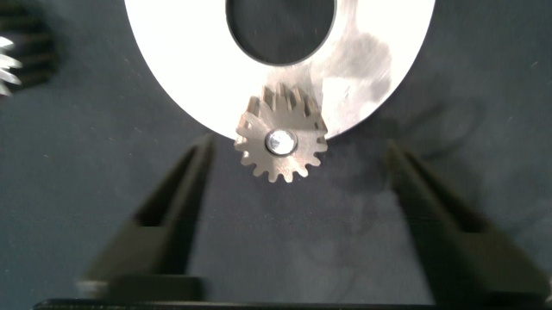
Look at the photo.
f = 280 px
Query: What's the front-to-back distance from the spot at [53, 220] to the spot at [237, 288], relative to the camera?
Result: 3.4cm
Query: What distance separates the spot at [95, 153] from the camera?
Result: 16.5cm
Query: depth check: the spot at [290, 141] beyond the spot at [371, 167]? (yes/no)
Result: no
Query: Is the camera more than 20cm away from the spot at [251, 14]? (yes/no)
Result: no
Query: What's the distance to the spot at [55, 241] from the camera position?
Result: 19.7cm
Query: What distance separates the spot at [95, 153] from the spot at [55, 241]?
Result: 8.5cm
